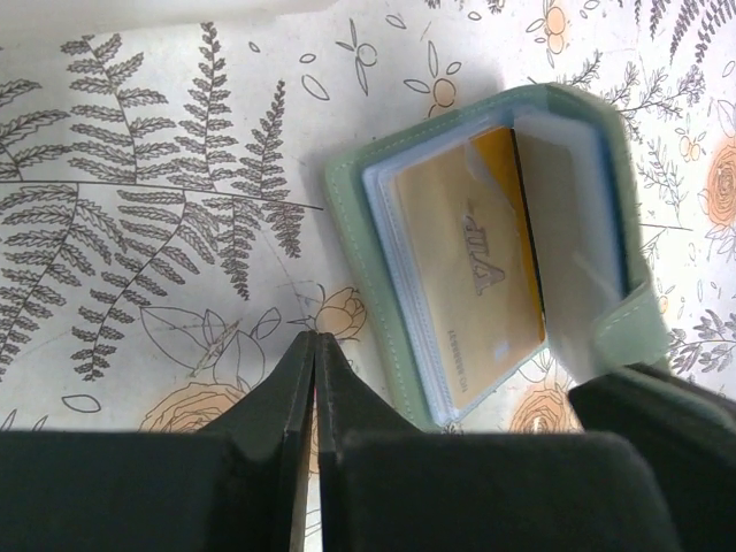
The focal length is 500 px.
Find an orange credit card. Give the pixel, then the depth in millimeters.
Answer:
[478,259], 166 millimeters

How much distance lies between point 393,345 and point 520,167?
0.07 meters

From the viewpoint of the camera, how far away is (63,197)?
110 millimetres

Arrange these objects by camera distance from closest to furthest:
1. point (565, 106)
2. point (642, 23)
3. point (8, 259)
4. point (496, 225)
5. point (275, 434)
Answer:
point (275, 434)
point (8, 259)
point (565, 106)
point (496, 225)
point (642, 23)

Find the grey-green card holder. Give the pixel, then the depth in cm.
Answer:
(354,224), 14.8 cm

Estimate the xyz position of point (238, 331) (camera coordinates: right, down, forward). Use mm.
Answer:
(-37, 16, 138)

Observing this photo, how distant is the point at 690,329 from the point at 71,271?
0.29 m

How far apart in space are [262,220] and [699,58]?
9.07 inches

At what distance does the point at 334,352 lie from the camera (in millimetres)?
124

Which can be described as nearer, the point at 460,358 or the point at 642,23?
the point at 460,358

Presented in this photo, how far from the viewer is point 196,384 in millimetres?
133

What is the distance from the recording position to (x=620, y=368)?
119 millimetres

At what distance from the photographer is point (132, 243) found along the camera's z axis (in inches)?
4.71

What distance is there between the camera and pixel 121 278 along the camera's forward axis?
0.391 ft

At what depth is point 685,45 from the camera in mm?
238

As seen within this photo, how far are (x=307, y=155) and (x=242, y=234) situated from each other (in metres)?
0.03

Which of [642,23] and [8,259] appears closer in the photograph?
[8,259]

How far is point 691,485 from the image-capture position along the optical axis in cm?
10.0

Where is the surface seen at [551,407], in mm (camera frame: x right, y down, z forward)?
(79, 57, 222)
